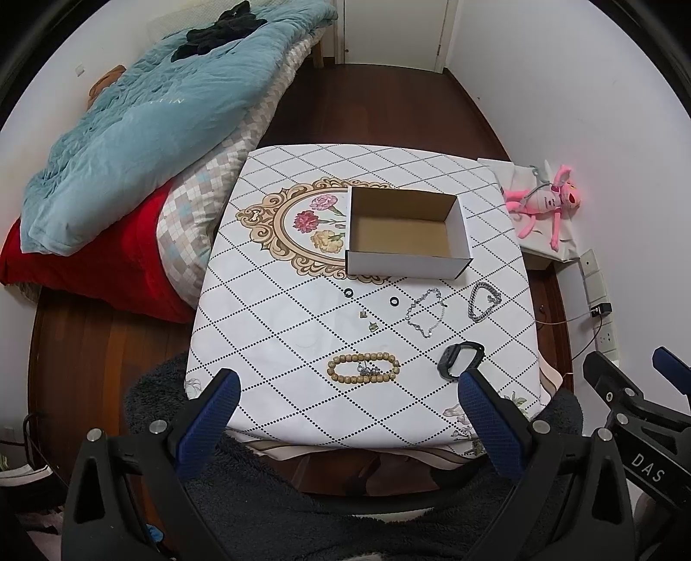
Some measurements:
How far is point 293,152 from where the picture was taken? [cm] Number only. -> 51.3
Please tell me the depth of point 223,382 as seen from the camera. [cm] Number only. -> 9.5
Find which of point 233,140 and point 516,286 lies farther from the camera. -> point 233,140
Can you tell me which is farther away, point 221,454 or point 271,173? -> point 271,173
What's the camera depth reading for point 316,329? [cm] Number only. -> 37.3
